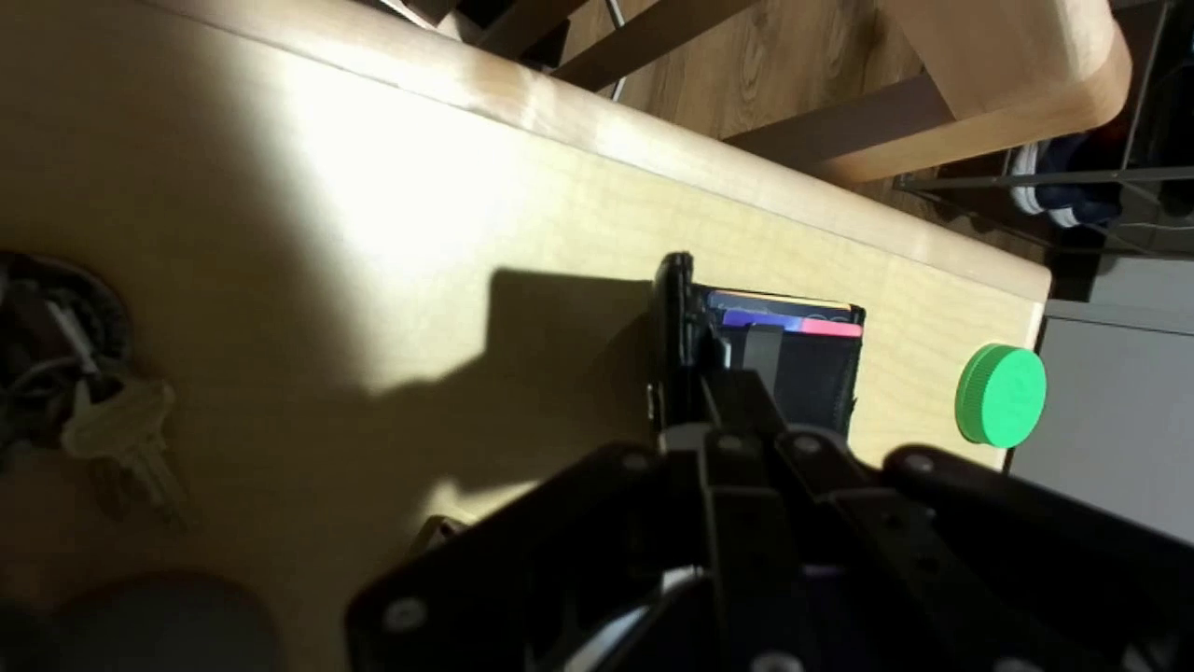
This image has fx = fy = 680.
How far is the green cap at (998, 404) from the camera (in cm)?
40.0
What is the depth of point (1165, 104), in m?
1.147
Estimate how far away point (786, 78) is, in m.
1.345
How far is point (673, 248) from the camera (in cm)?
29.1
